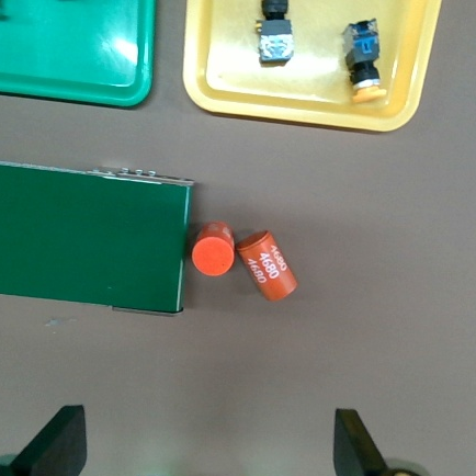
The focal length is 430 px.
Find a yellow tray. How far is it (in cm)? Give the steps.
Position in the image: (308, 90)
Opposite edges: (184, 65), (426, 65)
Span in pixels = 426 - 184 = 242 px
Actual span: about 26.6 cm
Depth = focal length * actual span / span in pixels = 430 * 26.6 / 242 = 47.3 cm
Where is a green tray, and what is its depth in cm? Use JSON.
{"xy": [71, 49], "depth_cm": 47.7}
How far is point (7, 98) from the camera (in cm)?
49.2
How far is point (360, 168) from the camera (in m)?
0.522
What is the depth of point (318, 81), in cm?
49.1
